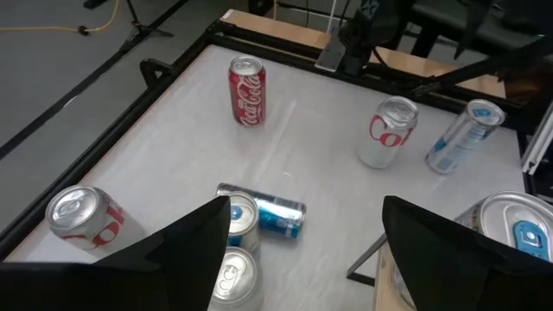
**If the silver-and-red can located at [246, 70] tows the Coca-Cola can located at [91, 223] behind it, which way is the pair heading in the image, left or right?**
Right

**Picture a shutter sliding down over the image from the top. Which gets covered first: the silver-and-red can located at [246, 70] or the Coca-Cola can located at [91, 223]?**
The silver-and-red can

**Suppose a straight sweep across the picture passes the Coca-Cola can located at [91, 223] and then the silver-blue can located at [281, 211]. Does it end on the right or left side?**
Right

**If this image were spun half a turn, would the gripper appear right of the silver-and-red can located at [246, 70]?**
No

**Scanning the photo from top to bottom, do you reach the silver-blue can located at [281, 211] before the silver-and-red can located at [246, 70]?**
No

